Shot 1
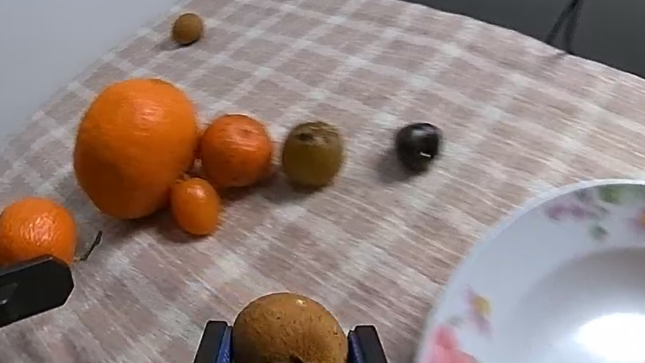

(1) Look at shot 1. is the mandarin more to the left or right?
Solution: left
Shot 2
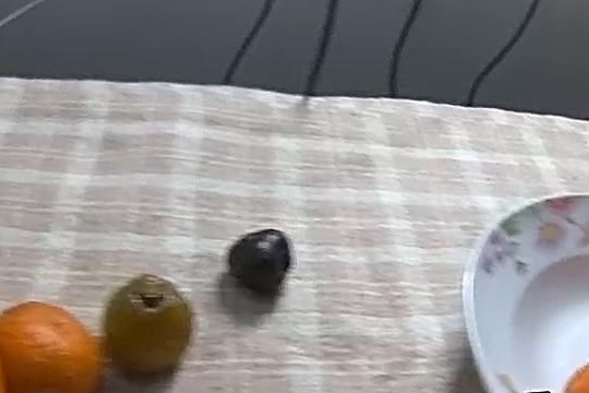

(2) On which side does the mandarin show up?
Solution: left
